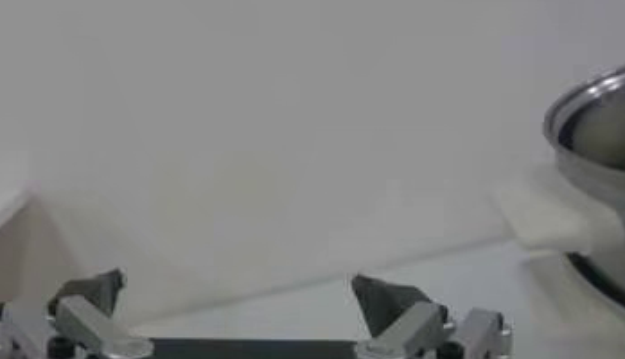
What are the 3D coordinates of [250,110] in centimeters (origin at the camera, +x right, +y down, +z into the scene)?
(-7.0, -7.7, 65.2)

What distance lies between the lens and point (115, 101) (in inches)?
25.19

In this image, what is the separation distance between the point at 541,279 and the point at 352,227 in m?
0.319

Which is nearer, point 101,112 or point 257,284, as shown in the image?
point 101,112

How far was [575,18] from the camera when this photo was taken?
2.111ft

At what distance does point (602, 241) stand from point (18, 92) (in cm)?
58.4

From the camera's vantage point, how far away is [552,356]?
1.715ft

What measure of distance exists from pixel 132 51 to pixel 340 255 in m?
0.334

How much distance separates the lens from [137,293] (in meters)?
0.710

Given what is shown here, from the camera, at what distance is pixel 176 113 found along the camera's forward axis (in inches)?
25.54

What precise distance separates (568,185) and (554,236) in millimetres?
44

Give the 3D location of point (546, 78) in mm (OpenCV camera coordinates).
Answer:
(242, -108, 661)

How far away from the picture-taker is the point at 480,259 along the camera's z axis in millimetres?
678

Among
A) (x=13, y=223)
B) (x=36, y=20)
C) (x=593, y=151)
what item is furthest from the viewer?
(x=13, y=223)

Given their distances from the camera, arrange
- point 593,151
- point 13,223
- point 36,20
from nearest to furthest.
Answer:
point 593,151 → point 36,20 → point 13,223

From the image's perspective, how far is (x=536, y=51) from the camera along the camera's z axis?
25.65 inches

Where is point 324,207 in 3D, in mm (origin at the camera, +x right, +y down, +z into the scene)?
(10, 31, 689)

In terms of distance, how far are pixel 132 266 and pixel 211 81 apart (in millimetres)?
246

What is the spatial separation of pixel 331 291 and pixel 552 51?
13.68 inches

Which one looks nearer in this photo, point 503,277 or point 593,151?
point 593,151

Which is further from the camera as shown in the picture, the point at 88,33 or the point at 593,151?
the point at 88,33

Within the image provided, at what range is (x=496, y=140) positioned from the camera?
2.221ft

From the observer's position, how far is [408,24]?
635 millimetres
